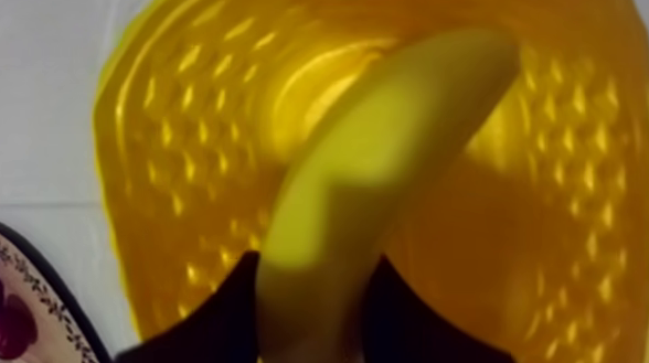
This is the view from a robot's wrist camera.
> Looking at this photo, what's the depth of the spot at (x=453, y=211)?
Roughly 20.3 cm.
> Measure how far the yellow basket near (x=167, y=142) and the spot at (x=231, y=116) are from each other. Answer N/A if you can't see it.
Roughly 3.8 cm.
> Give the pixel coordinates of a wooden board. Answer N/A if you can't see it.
N/A
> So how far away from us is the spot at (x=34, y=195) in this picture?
Roughly 28.0 cm.
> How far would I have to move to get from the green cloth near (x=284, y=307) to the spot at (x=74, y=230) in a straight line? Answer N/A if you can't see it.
N/A
